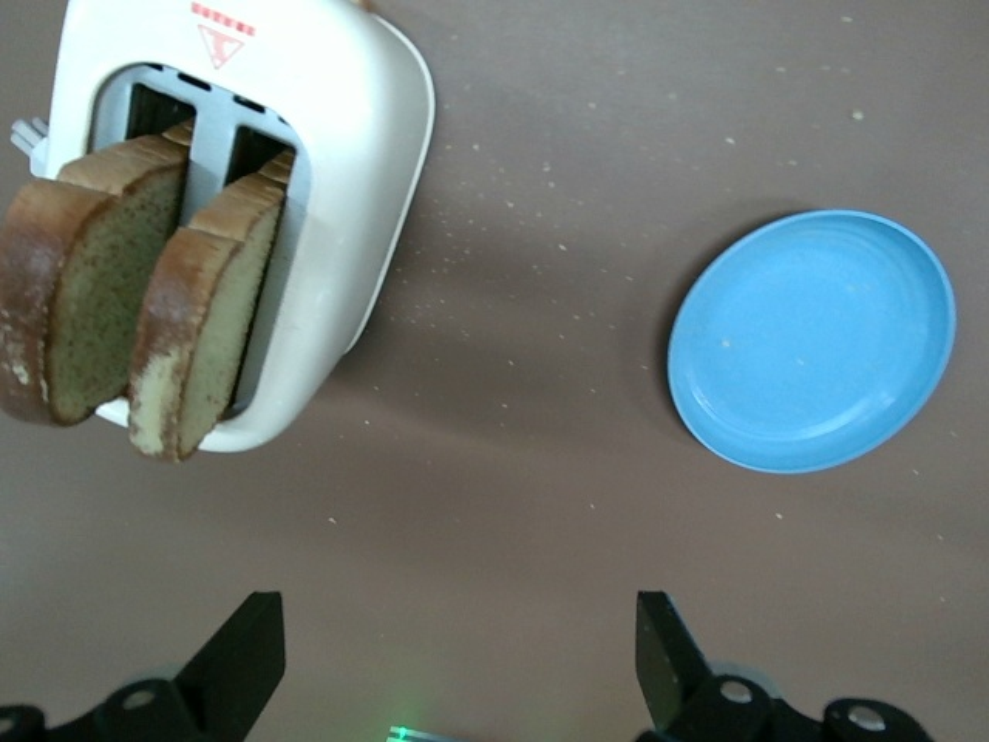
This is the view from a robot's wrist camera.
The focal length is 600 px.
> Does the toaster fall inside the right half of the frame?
no
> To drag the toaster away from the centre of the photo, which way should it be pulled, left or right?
left
